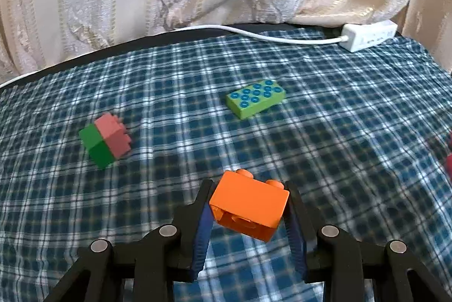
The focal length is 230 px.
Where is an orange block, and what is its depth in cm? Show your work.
Position in the image: (248, 208)
Opposite edges: (214, 190), (282, 215)
Apparent span = sqrt((282 - 214)^2 + (215 - 190)^2) = 72 px
True span: about 3.2 cm
Distance = focal length * true span / apparent span = 230 * 3.2 / 72 = 10.2 cm
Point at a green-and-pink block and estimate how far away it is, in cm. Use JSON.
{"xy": [106, 139], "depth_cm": 18.2}
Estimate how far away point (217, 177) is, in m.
0.20
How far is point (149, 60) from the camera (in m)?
0.32
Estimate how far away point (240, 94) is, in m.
0.25
